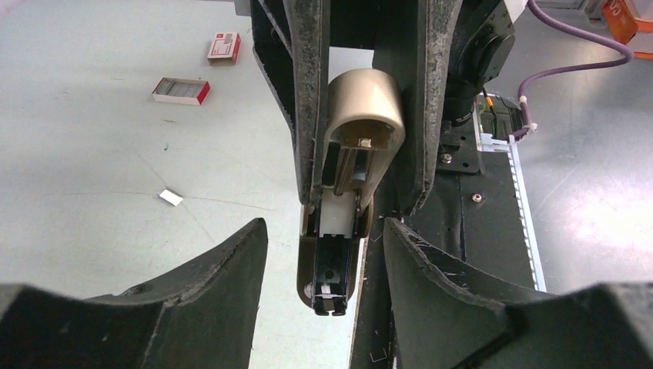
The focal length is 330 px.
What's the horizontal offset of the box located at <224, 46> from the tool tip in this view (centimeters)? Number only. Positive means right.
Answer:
-15.4
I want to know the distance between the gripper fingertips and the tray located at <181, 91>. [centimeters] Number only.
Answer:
39.2
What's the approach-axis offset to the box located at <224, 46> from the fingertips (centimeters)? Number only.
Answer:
40.0
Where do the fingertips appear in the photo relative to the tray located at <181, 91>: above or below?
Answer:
below
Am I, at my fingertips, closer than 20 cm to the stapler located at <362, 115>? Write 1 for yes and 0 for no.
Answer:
1
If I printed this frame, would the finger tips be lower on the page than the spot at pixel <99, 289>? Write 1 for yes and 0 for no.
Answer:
0
